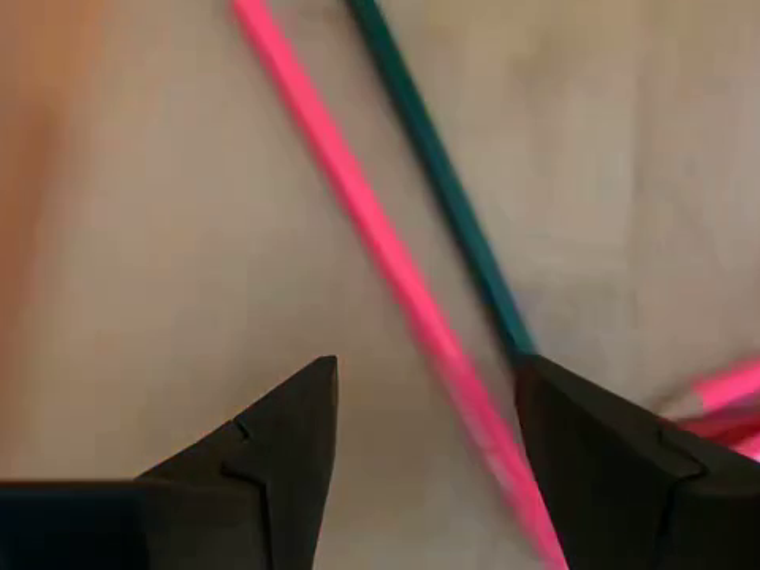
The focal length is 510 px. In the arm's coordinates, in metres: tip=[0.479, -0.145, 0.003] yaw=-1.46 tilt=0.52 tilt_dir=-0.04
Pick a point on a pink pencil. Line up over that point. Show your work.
Pink pencil: pixel (360, 224)
Going straight down, the gripper lands at: (418, 373)
Error right in the picture ≈ -0.013 m
Error up in the picture ≈ 0.035 m
Picture right, in the arm's axes = (cos(yaw), sin(yaw)) = (cos(-1.46), sin(-1.46)) = (0.111, -0.994)
Picture up, in the arm's axes = (-sin(yaw), cos(yaw)) = (0.994, 0.111)
Move = error right × picture right + error up × picture up = -0.013 × (0.111, -0.994) + 0.035 × (0.994, 0.111) = (0.033, 0.017) m
Target = tip + move = (0.479, -0.145) + (0.033, 0.017) = (0.512, -0.128) m
Length of the move = √(0.033² + 0.017²) = 0.037 m
Lined up to begin with (within 0.02 m)? 0.037 ≥ 0.02, so no
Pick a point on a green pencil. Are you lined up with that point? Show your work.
Green pencil: pixel (437, 176)
Going straight down, the gripper lands at: (418, 373)
Error right in the picture ≈ 0.005 m
Error up in the picture ≈ 0.048 m
Picture right, in the arm's axes = (cos(yaw), sin(yaw)) = (cos(-1.46), sin(-1.46)) = (0.111, -0.994)
Picture up, in the arm's axes = (-sin(yaw), cos(yaw)) = (0.994, 0.111)
Move = error right × picture right + error up × picture up = 0.005 × (0.111, -0.994) + 0.048 × (0.994, 0.111) = (0.048, 0.000) m
Target = tip + move = (0.479, -0.145) + (0.048, 0.000) = (0.527, -0.145) m
Length of the move = √(0.048² + 0.000²) = 0.048 m
Lined up (within 0.02 m)? 0.048 ≥ 0.02, so no
